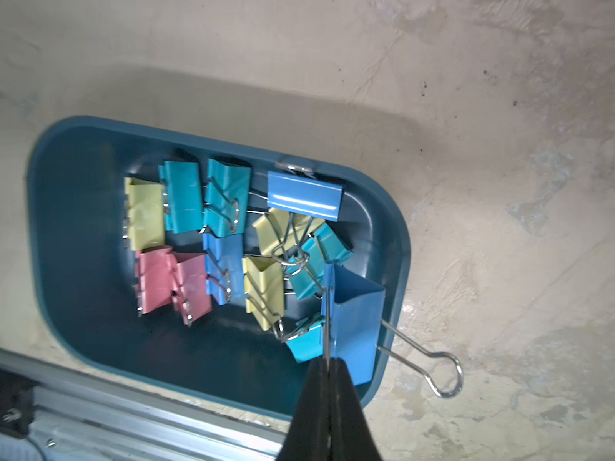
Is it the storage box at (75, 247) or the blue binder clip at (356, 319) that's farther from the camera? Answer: Of the storage box at (75, 247) and the blue binder clip at (356, 319), the more remote from the camera is the storage box.
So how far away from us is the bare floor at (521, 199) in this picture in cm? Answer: The z-distance from the camera to the bare floor at (521, 199) is 18.5 centimeters.
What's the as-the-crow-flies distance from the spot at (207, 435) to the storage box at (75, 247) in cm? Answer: A string stretched from the spot at (207, 435) to the storage box at (75, 247) would measure 22.0 centimeters.
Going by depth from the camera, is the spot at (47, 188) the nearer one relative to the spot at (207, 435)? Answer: Yes
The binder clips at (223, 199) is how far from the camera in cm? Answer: Along the camera's viewing axis, the binder clips at (223, 199) is 20.0 centimeters out.
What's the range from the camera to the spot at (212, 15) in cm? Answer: The estimated depth of the spot at (212, 15) from the camera is 20.1 centimeters.
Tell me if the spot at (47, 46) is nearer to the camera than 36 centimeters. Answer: Yes
